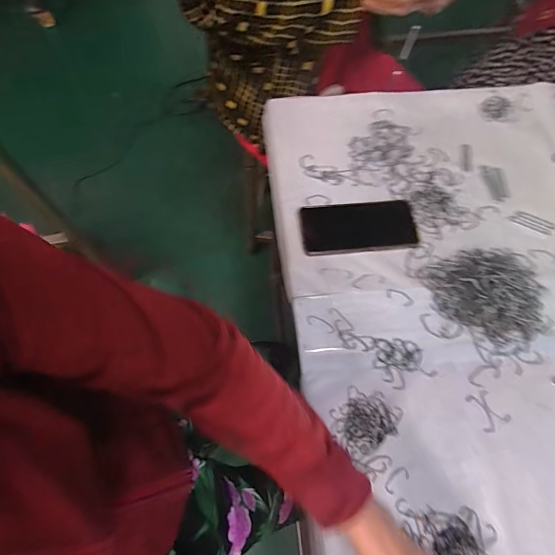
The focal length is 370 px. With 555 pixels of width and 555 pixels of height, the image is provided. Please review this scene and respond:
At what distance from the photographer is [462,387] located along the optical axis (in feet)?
1.50

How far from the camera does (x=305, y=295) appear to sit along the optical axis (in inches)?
19.71

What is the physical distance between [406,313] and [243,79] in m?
0.50

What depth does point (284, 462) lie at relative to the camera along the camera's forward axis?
1.008 feet

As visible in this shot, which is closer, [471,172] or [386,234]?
[386,234]

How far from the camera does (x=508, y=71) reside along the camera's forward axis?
94.3 centimetres

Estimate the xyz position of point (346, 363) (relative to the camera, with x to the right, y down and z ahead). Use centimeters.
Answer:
(8.6, 10.7, 46.6)

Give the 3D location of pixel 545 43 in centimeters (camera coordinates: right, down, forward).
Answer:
(64.1, -55.9, 89.3)

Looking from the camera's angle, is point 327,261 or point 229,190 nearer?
point 327,261

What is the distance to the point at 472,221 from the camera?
0.56 metres

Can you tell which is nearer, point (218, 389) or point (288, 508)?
point (218, 389)

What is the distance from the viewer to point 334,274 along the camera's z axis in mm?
512

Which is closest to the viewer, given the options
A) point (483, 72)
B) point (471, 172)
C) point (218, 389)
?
point (218, 389)

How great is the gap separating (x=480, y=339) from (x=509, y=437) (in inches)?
4.60

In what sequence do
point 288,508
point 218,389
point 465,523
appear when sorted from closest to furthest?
1. point 218,389
2. point 465,523
3. point 288,508

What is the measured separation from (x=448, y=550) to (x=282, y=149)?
1.848ft

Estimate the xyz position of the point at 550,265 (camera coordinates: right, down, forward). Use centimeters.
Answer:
(38.9, -1.7, 53.2)

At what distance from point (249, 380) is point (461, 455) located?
0.29 metres

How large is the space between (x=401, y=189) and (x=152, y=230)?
1.04 meters

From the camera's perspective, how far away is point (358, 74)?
82.2cm

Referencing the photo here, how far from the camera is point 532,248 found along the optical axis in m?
0.54

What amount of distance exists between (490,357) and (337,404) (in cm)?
20.6

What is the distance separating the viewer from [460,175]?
59.0 cm
